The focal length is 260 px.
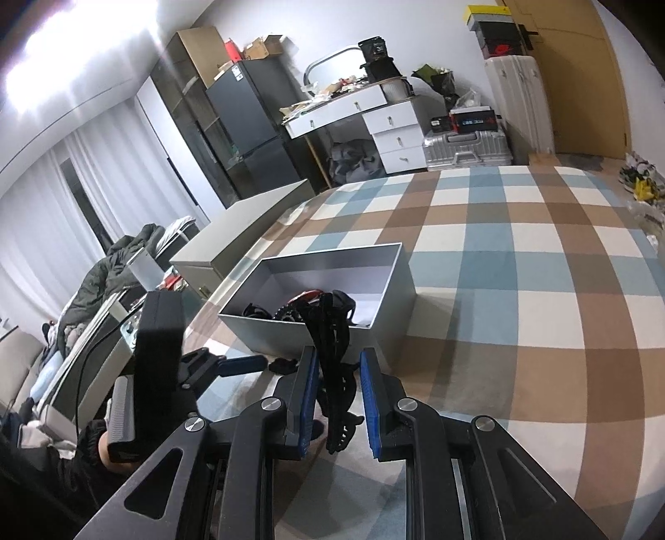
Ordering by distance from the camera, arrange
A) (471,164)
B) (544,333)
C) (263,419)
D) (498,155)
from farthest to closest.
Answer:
1. (471,164)
2. (498,155)
3. (544,333)
4. (263,419)

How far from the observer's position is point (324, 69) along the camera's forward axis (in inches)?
57.27

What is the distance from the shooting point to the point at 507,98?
2.766ft

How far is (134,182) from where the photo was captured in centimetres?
217.7

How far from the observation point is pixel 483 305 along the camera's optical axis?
8.22 inches

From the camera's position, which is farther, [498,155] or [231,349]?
[498,155]

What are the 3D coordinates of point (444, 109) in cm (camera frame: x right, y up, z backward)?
(75.0, 128.7, -139.4)

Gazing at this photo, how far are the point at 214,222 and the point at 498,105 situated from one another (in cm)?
163.8

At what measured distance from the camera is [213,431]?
6.4 centimetres

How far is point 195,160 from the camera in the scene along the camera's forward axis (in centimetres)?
228.5

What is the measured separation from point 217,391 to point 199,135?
2797mm

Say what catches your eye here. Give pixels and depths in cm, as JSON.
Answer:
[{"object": "grey open box", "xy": [387, 328], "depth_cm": 18.3}, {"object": "plaid cover", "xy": [520, 249], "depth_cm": 23.5}, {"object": "grey cabinet", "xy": [245, 241], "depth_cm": 53.3}]

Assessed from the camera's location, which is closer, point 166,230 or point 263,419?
point 263,419

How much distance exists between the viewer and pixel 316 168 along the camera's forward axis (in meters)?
1.98

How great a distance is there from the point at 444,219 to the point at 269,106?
194.3 centimetres

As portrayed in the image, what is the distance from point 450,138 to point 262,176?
1.60 metres

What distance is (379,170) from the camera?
1721mm

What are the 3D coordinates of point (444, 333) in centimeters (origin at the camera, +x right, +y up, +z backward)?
(9.0, -3.9, -20.7)
